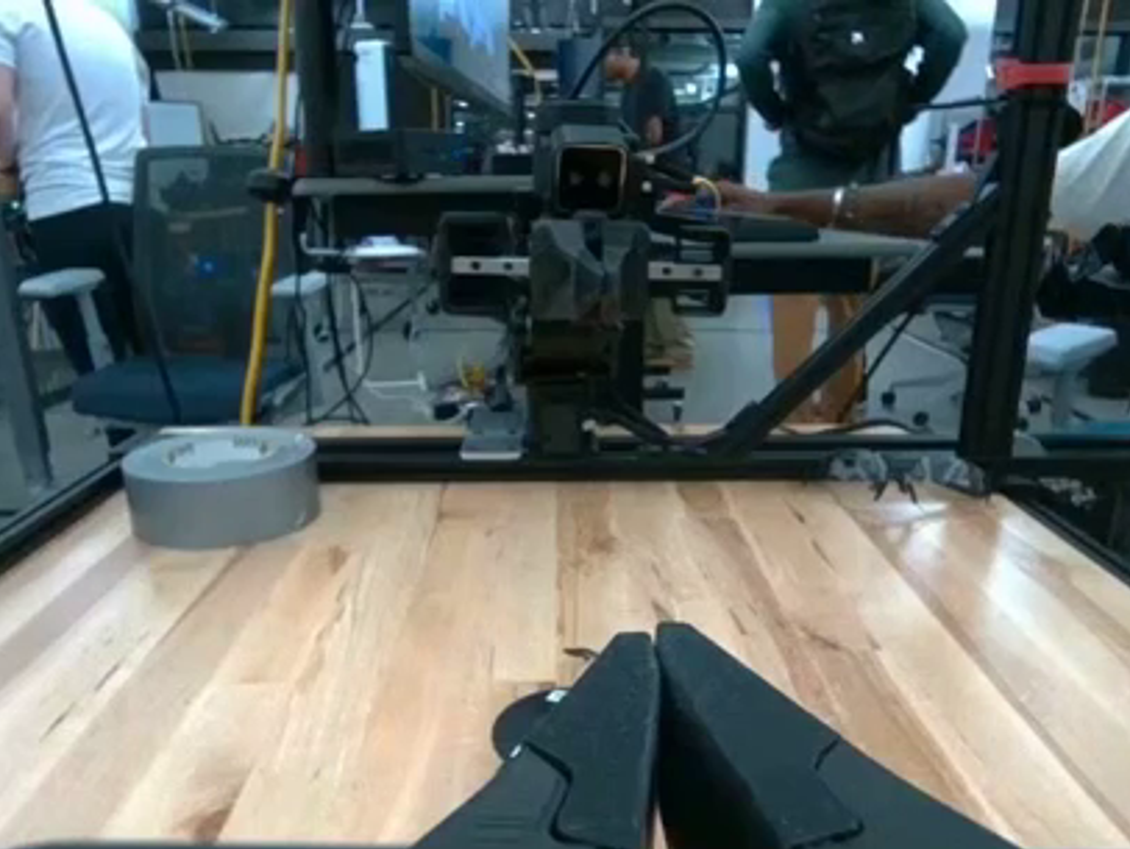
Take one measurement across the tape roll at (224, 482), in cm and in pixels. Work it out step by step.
Physical size ≈ 13.3 cm
Edges: (129, 499), (316, 476)
Size in the image = √((316 − 129)² + (499 − 476)²) = 188 px
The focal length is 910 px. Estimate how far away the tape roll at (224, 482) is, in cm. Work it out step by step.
Distance = focal length × physical size ÷ size in the image = 910 × 13.3 ÷ 188 = 64.4 cm
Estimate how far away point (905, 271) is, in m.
0.745
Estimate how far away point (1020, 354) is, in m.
0.768
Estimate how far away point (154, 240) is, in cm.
205.9
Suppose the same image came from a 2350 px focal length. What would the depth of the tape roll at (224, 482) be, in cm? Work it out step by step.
Distance = focal length × physical size ÷ size in the image = 2350 × 13.3 ÷ 188 = 166.2 cm
